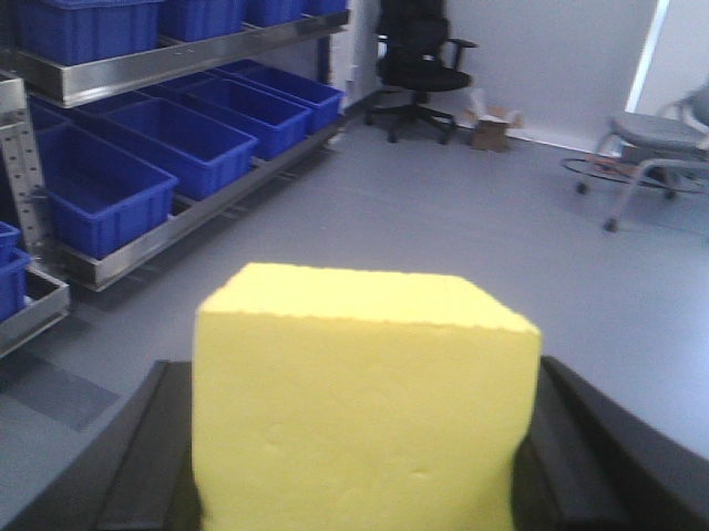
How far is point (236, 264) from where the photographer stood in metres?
2.031

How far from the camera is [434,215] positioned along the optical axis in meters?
2.582

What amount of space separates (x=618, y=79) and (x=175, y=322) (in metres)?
3.074

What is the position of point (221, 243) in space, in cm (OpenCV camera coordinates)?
(-51.9, -1.2, 216.8)

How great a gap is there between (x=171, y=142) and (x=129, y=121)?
20.5cm

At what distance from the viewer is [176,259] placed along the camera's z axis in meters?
2.037

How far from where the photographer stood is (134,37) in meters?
1.466

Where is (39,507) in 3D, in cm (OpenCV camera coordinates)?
(-4.2, 3.5, 7.4)

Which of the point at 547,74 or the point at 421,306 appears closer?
the point at 421,306

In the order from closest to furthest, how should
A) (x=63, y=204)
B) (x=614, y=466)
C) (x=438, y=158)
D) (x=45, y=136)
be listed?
(x=614, y=466) < (x=63, y=204) < (x=45, y=136) < (x=438, y=158)

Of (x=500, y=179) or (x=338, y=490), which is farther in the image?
(x=500, y=179)

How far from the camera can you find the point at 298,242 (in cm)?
223.6

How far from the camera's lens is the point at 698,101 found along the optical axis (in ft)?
8.911

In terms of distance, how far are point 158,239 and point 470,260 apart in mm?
1194

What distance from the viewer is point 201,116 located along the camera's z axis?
2180 millimetres

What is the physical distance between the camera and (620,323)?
191.7cm

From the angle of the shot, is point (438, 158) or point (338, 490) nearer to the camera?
point (338, 490)

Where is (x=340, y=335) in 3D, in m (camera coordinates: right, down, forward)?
(-0.002, 0.013, 0.082)

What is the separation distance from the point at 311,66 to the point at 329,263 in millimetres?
1477

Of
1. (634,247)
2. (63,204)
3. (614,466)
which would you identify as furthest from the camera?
(634,247)

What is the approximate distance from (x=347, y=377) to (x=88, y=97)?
1.504 meters

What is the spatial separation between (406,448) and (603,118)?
3.905m

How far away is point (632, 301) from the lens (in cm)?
204.7
